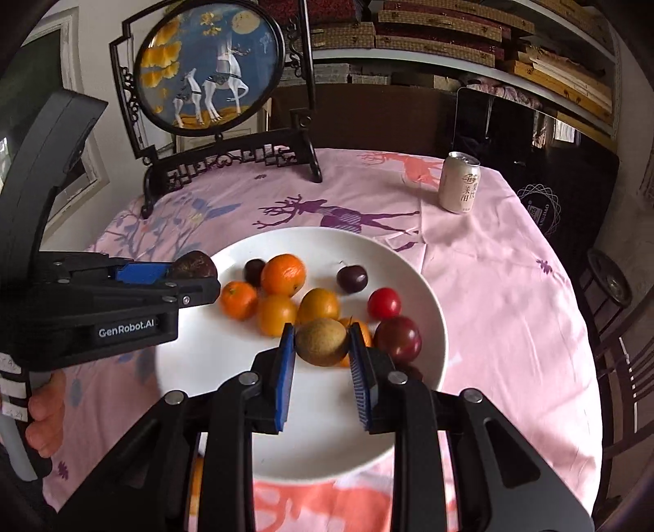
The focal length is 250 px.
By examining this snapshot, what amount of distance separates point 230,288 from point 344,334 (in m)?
0.15

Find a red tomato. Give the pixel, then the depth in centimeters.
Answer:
(384, 303), 21.1 centimeters

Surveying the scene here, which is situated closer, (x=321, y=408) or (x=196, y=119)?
(x=321, y=408)

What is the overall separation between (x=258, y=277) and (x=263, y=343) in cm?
6.7

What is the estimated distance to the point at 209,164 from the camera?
0.47m

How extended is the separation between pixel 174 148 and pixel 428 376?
1.67 m

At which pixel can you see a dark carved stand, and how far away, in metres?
(208, 69), 0.324 metres

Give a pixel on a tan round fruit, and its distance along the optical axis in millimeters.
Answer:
(321, 341), 107 millimeters

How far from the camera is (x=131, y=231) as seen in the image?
400 mm

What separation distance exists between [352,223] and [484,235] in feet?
0.64

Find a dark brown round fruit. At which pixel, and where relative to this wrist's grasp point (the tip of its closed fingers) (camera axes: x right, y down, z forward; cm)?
(193, 265), offset (-9.6, -3.8, 3.7)

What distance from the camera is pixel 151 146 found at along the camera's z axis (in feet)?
1.31

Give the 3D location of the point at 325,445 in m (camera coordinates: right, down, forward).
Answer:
(0.001, 0.128, 0.148)

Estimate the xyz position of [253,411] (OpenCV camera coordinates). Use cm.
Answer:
(-2.2, 4.5, 6.7)

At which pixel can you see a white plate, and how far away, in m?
(229,356), 0.208 m

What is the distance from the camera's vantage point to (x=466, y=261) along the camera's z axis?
10.75 inches

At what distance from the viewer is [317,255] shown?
282 millimetres

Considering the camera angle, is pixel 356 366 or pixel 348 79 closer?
pixel 356 366

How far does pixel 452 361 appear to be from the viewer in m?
0.19

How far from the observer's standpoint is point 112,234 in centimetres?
39.2

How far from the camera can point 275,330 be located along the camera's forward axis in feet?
0.67

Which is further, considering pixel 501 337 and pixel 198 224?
pixel 198 224

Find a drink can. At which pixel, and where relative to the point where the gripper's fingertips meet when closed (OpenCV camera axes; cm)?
[459, 182], offset (20.4, -16.4, 19.5)
